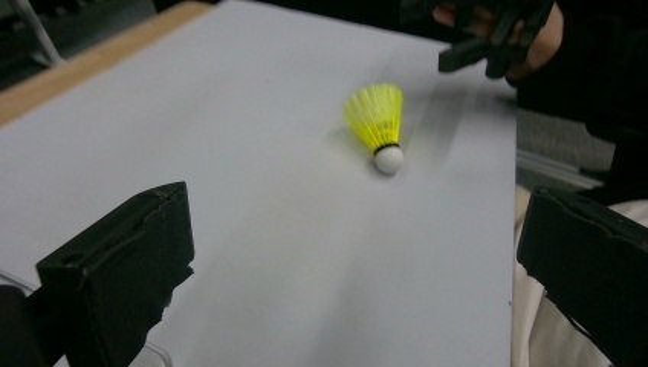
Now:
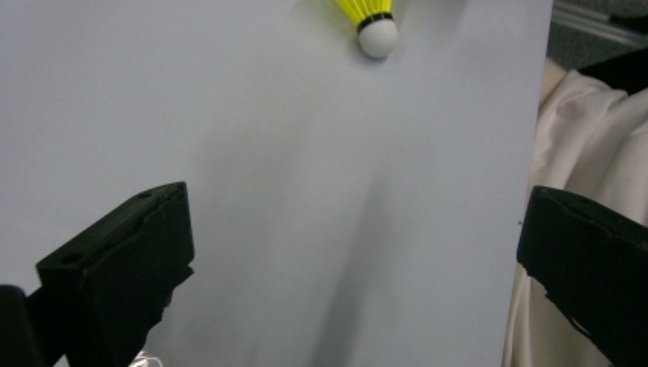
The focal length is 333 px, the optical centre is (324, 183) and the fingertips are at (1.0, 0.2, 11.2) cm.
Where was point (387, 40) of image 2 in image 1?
[395, 161]
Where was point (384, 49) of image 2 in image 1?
[393, 167]
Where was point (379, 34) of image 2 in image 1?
[390, 156]
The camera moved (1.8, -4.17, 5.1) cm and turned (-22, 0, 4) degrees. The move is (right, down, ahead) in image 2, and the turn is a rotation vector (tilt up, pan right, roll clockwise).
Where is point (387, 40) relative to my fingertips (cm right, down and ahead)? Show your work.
In image 1: (395, 161)
Lens distortion: small
Corrected for the turn = (395, 161) rotated by (22, 0, -4) degrees = (396, 16)
Parallax in y = 16 - 40 = -24 px
Pixels from centre = 16 - 183 = -167 px
Depth = (focal length * move down - pixels from centre * move ahead) / parallax = (333 * (-4.17) - (-167) * 5.1) / (-24) = (-1388.61 - (-851.7)) / (-24) = -536.91 / (-24) = 22.4 cm
Right of the camera = (x - centre x) * depth / focal length = (387 - 324) * 22.4 / 333 = 4.2 cm
Down from the camera = (y - centre y) * depth / focal length = (40 - 183) * 22.4 / 333 = -9.6 cm
From the fingertips = (right, down, depth) - fingertips = (4.2, -9.6, 22.4) - (1.0, 0.2, 11.2) = (3.2, -9.8, 11.2) cm
If I closed now, would that point be between the fingertips? no
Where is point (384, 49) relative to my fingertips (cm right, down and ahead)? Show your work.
In image 1: (393, 167)
Lens distortion: small
Corrected for the turn = (393, 167) rotated by (22, 0, -4) degrees = (394, 24)
Parallax in y = 24 - 49 = -25 px
Pixels from centre = 24 - 183 = -159 px
Depth = (focal length * move down - pixels from centre * move ahead) / parallax = (333 * (-4.17) - (-159) * 5.1) / (-25) = (-1388.61 - (-810.9)) / (-25) = -577.71 / (-25) = 23.1 cm
Right of the camera = (x - centre x) * depth / focal length = (384 - 324) * 23.1 / 333 = 4.2 cm
Down from the camera = (y - centre y) * depth / focal length = (49 - 183) * 23.1 / 333 = -9.3 cm
From the fingertips = (right, down, depth) - fingertips = (4.2, -9.3, 23.1) - (1.0, 0.2, 11.2) = (3.2, -9.5, 11.9) cm
If I closed now, would that point be between the fingertips? no
